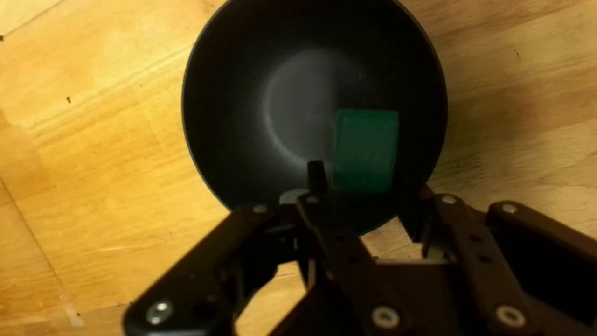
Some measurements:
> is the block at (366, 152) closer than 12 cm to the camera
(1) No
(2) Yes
(1) No
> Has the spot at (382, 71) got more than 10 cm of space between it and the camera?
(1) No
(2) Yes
(2) Yes
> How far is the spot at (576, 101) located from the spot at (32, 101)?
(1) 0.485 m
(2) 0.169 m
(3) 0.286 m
(1) 0.485 m
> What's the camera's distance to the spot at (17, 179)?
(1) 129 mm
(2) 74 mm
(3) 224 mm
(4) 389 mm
(4) 389 mm
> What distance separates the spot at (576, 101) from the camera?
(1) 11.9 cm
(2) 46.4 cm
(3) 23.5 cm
(3) 23.5 cm
